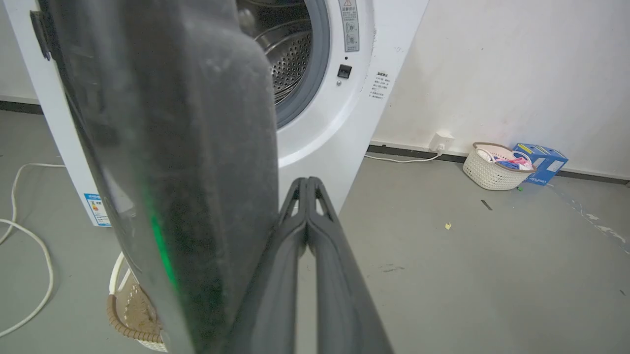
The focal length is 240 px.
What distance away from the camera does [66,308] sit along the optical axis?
0.45m

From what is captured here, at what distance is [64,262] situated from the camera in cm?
51.4

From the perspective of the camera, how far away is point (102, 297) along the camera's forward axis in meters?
0.48

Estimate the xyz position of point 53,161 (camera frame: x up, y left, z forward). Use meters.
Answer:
(0.034, 0.825, 0.734)

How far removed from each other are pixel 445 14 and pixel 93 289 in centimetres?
131.8

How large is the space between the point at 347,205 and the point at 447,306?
0.41 metres

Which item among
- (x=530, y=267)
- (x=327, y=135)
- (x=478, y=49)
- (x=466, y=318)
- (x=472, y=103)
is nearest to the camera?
(x=327, y=135)

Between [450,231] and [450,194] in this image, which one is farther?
[450,194]

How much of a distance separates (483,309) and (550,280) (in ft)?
1.21

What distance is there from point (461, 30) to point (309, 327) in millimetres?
1127

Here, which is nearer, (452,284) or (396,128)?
(452,284)

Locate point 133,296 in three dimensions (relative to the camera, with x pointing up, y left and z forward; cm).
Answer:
(-22.0, 31.1, 40.9)

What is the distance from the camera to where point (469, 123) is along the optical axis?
117.6 cm

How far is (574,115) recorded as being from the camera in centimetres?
124.6

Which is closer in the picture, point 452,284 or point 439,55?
point 452,284

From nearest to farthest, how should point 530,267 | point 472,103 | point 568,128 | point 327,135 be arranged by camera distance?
point 327,135 < point 530,267 < point 472,103 < point 568,128

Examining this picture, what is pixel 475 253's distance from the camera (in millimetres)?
812

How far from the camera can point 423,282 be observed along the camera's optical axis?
679 millimetres

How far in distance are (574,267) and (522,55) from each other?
0.89 metres

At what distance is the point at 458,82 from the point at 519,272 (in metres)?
0.78

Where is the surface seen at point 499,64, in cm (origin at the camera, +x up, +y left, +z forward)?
(46.7, -82.0, 100.4)

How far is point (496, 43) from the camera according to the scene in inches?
37.19

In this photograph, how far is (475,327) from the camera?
60.4cm
